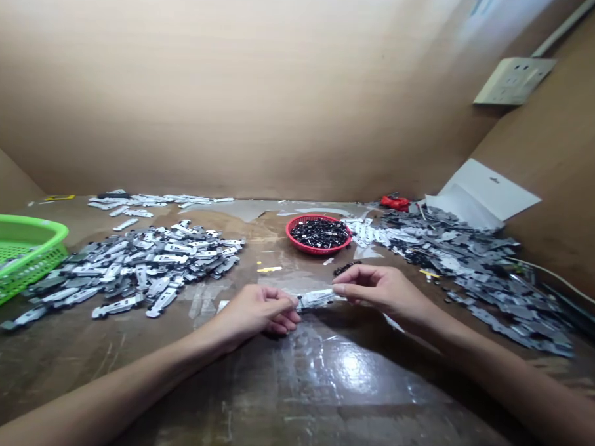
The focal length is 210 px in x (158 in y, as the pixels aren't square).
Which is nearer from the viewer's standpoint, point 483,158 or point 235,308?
point 235,308

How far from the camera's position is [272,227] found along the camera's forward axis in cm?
51.6

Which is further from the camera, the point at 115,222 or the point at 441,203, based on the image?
the point at 441,203

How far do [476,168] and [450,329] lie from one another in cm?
55.5

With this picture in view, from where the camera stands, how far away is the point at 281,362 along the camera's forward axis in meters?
0.255

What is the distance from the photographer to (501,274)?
43.7 centimetres

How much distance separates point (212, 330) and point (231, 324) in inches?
0.78

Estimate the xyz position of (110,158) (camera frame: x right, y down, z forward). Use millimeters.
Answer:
(-499, -229, 507)

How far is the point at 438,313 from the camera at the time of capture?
0.795 feet

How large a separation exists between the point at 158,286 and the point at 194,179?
0.395m

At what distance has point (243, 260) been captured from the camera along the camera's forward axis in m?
0.405

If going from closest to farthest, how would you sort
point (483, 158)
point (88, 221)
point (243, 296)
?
point (243, 296) < point (88, 221) < point (483, 158)

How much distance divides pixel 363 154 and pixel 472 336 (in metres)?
0.509

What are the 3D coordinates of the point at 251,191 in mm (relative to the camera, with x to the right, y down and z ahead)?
(-141, -126, 615)

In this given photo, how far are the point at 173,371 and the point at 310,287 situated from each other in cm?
23.4

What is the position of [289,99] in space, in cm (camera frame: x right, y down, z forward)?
(-1.9, -33.8, 42.8)

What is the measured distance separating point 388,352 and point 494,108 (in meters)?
0.685

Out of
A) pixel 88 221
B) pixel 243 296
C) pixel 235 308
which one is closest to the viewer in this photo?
pixel 235 308

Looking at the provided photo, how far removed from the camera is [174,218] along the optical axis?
509 mm

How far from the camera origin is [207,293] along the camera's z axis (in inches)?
12.99

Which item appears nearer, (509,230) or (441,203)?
(509,230)

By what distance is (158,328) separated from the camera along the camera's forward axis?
27.1 cm

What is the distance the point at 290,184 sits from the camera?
0.609 m
